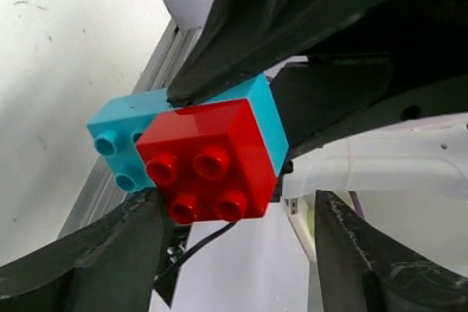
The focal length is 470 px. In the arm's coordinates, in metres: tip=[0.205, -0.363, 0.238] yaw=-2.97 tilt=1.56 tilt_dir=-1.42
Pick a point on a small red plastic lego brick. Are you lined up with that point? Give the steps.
Small red plastic lego brick: at (204, 152)
Going straight down, the gripper lands: left of the picture
Error right in the picture ~ -0.028 m (measured in the arm's xy plane; from this camera angle, the point appears right of the landing spot)
Error up in the picture ~ -0.001 m
Picture right, in the arm's axes = (cos(yaw), sin(yaw)) = (cos(-2.97), sin(-2.97)) = (-0.985, -0.171)
Picture up, in the arm's axes = (-sin(yaw), cos(yaw)) = (0.171, -0.985)
Move = error right * picture right + error up * picture up = -0.028 * (-0.985, -0.171) + (-0.001) * (0.171, -0.985) = (0.027, 0.006) m
Goal = tip + move = (0.205, -0.363) + (0.027, 0.006) = (0.232, -0.357) m
Distance to move = sqrt(0.027**2 + 0.006**2) = 0.028 m
Lined up (within 0.02 m)? 0.028 >= 0.02, so no
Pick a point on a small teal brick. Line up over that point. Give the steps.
Small teal brick: at (122, 120)
Going straight down, the gripper lands: left of the picture
Error right in the picture ~ -0.024 m (measured in the arm's xy plane; from this camera angle, the point appears right of the landing spot)
Error up in the picture ~ 0.024 m
Picture right, in the arm's axes = (cos(yaw), sin(yaw)) = (cos(-2.97), sin(-2.97)) = (-0.985, -0.171)
Picture up, in the arm's axes = (-sin(yaw), cos(yaw)) = (0.171, -0.985)
Move = error right * picture right + error up * picture up = -0.024 * (-0.985, -0.171) + 0.024 * (0.171, -0.985) = (0.028, -0.020) m
Goal = tip + move = (0.205, -0.363) + (0.028, -0.020) = (0.233, -0.383) m
Distance to move = sqrt(0.028**2 + (-0.020)**2) = 0.034 m
Lined up already (within 0.02 m)? 0.034 >= 0.02, so no
